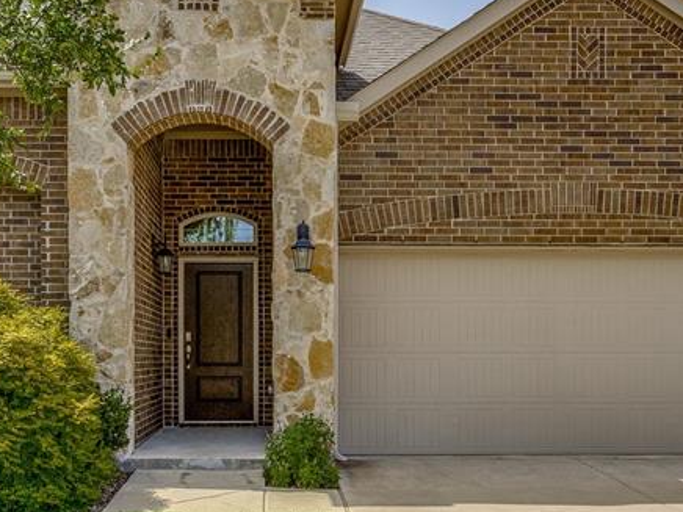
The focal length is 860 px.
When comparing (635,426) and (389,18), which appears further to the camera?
(389,18)

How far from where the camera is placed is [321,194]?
8.47m

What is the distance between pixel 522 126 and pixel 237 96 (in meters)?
3.13

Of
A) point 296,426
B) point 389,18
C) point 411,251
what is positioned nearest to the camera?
point 296,426

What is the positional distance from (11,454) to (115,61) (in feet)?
12.3

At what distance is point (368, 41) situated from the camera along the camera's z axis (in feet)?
39.8

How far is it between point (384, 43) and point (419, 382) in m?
4.99

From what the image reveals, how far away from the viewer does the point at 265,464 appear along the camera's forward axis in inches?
305

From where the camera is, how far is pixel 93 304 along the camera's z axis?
811 cm

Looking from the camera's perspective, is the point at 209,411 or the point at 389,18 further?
the point at 389,18

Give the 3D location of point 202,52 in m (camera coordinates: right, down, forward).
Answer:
(-1.37, -1.98, 8.35)

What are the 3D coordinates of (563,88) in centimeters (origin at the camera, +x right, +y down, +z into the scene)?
(231, -177, 960)

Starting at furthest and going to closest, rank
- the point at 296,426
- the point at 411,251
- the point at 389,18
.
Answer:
the point at 389,18, the point at 411,251, the point at 296,426

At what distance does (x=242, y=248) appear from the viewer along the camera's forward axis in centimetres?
1112

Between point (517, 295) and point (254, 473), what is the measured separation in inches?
143

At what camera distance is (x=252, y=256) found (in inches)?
438

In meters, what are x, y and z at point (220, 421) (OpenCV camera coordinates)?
(-1.60, 2.18, 11.02)

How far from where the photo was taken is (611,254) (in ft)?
32.4

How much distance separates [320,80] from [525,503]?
4.32m

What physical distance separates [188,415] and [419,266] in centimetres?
372

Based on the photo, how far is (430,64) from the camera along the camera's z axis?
30.3 feet

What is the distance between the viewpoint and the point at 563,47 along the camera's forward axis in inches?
380
